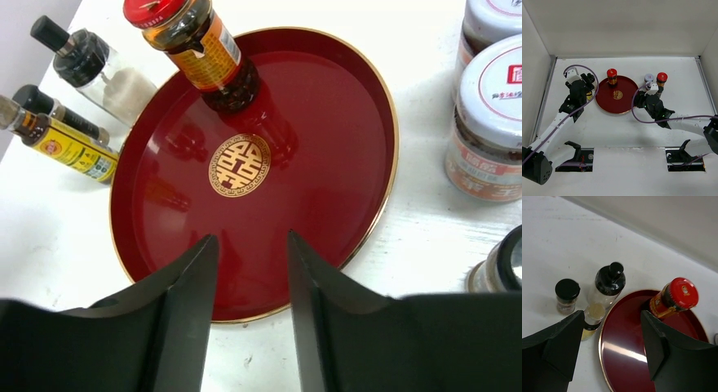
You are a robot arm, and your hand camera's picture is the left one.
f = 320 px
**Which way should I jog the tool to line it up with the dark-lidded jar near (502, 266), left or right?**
Should be right.

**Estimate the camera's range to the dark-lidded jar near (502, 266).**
Around 128 mm.

